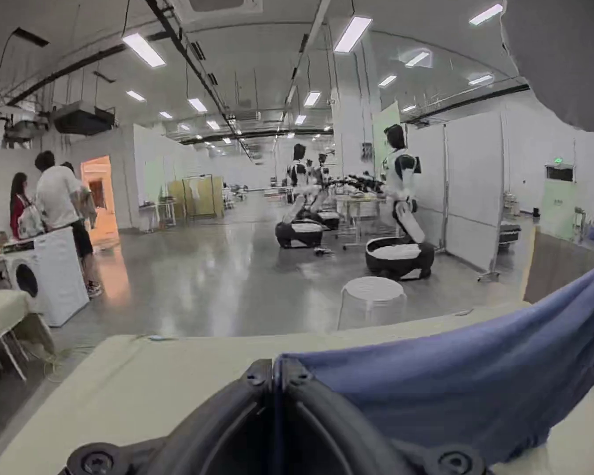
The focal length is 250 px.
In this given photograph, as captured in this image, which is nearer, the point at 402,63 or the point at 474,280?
the point at 474,280

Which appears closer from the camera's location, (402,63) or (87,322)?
(87,322)

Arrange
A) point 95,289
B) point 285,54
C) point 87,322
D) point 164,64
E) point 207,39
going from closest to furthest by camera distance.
point 87,322 < point 95,289 < point 164,64 < point 207,39 < point 285,54

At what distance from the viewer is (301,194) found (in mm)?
3641

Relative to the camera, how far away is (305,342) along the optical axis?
82.4 cm

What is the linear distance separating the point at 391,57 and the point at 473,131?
574.3 centimetres

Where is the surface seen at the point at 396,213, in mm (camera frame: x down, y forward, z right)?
(-253, 2435, 1015)

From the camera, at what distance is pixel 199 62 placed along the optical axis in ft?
19.607

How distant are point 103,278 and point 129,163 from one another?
13.398ft

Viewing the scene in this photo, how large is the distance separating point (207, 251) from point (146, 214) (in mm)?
3393

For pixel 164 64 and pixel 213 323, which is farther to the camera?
pixel 164 64

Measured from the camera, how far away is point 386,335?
2.761 feet

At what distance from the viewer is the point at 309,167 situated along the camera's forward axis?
11.889 ft

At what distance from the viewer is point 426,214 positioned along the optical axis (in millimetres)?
3504

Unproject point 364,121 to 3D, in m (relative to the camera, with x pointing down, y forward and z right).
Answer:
(-2.701, 5.364, 1.589)

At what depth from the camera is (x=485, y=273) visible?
2245 millimetres

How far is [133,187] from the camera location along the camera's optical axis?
18.335ft

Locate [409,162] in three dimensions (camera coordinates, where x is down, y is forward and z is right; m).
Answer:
(-0.704, 2.150, 1.050)

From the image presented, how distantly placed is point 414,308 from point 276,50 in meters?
7.266

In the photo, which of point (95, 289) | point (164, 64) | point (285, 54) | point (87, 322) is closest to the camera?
point (87, 322)

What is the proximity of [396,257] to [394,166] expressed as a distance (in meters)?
0.883

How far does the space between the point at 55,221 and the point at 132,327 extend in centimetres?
132.8

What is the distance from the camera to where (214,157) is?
7.222 m
